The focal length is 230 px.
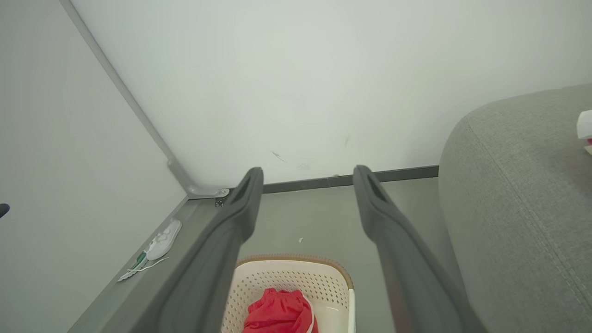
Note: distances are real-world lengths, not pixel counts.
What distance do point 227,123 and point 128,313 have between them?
67.9cm

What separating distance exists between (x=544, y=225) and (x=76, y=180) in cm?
97.9

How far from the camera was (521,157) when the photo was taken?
26.3 centimetres

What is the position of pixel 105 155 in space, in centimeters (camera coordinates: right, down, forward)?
(-61.6, -3.0, 72.7)

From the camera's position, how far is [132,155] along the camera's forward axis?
0.805 m

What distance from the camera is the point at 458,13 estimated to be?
0.478 m

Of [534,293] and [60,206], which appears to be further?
[60,206]

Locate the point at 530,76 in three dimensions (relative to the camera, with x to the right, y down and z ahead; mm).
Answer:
(548, -208, 513)

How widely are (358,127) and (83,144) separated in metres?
0.838

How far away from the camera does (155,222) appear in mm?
852

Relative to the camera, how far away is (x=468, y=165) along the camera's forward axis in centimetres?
34.0

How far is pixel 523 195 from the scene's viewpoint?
236 mm

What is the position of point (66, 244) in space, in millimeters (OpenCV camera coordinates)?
(-632, 219, 604)

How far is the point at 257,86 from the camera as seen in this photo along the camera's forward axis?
692mm

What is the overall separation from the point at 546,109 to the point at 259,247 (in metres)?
0.724

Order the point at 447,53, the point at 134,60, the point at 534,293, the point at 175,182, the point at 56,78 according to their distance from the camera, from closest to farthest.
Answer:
the point at 534,293, the point at 447,53, the point at 56,78, the point at 134,60, the point at 175,182

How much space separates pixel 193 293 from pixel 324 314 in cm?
54.4

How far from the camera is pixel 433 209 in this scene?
650 millimetres

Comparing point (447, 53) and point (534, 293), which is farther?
point (447, 53)

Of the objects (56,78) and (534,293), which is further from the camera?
(56,78)

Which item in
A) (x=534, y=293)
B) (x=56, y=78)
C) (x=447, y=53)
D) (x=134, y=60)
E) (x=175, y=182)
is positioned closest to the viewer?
(x=534, y=293)

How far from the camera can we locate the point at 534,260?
202 millimetres

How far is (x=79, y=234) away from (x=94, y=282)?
151 millimetres
